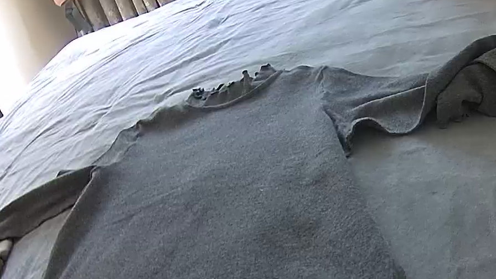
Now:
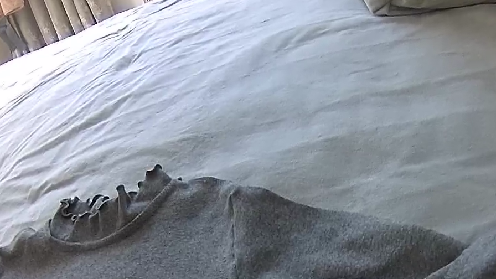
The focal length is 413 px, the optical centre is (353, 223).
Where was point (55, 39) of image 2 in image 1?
[120, 19]
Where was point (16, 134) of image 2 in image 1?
[122, 74]
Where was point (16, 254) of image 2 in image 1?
[156, 121]
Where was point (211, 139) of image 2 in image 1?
[302, 53]
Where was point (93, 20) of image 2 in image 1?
[156, 3]
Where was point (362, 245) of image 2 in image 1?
[399, 85]
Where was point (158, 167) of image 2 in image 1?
[268, 65]
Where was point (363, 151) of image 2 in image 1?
[401, 52]
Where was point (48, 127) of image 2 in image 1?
[157, 64]
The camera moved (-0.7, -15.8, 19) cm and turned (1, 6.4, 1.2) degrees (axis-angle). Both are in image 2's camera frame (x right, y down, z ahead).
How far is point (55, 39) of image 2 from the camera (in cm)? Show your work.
Same point in image 1: (120, 19)
Lens distortion: too large to triangulate
Depth by eye ≈ 186.2 cm
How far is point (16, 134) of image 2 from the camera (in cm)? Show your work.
Same point in image 1: (122, 74)
Lens distortion: too large to triangulate
Depth by eye ≈ 56.7 cm
